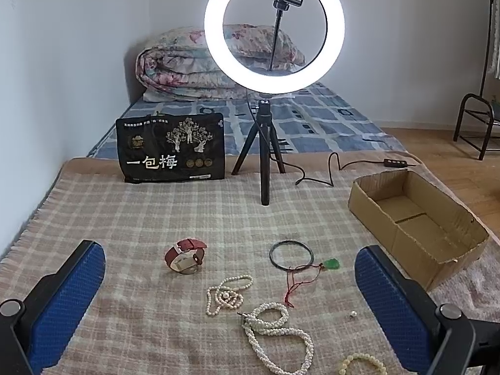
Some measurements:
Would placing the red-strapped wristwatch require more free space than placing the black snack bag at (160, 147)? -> no
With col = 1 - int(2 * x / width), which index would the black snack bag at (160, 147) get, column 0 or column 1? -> column 1
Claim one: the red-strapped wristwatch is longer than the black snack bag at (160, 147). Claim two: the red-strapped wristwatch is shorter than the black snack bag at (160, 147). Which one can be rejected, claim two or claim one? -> claim one
